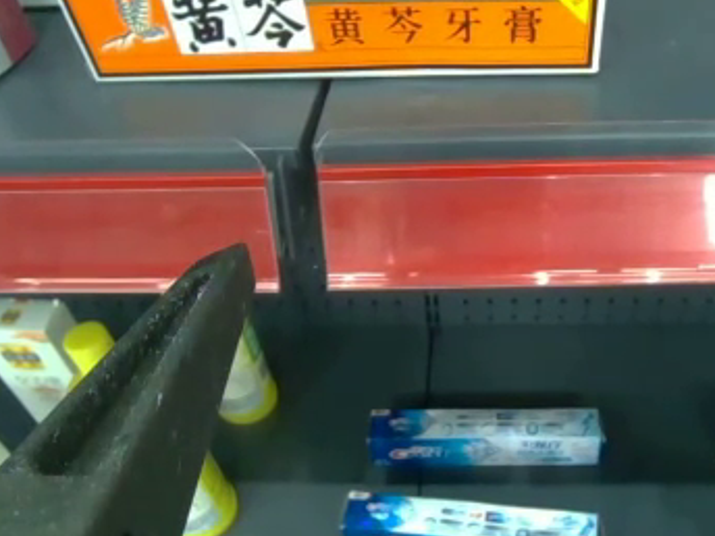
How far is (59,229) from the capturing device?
0.811 ft

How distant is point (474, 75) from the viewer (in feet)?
0.81

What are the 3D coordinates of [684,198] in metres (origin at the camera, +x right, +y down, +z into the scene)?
(0.105, -0.023, 0.206)

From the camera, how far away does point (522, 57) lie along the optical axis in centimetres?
23.9

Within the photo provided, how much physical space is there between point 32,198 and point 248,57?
0.288ft

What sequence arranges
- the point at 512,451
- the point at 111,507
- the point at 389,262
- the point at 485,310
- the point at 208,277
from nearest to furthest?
the point at 111,507 < the point at 208,277 < the point at 389,262 < the point at 512,451 < the point at 485,310

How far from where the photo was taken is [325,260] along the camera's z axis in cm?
23.1

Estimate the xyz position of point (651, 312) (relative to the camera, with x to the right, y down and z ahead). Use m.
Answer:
(0.306, 0.046, 0.666)

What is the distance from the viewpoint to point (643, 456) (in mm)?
563

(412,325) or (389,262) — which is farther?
(412,325)

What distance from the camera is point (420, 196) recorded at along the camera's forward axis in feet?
0.72

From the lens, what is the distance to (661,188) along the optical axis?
0.675 ft

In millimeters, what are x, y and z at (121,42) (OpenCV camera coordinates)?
(-83, -81, 266)

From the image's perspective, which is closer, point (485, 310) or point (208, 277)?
point (208, 277)

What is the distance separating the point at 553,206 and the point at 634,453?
1.440 feet

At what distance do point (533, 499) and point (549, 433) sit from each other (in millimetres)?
58

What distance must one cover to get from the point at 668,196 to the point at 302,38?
5.45 inches

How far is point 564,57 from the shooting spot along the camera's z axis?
0.24 metres

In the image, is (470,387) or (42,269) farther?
(470,387)

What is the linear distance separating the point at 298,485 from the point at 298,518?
3.1 cm

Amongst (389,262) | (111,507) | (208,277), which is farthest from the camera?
(389,262)

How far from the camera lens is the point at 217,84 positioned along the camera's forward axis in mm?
267

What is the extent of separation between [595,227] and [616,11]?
0.12 m
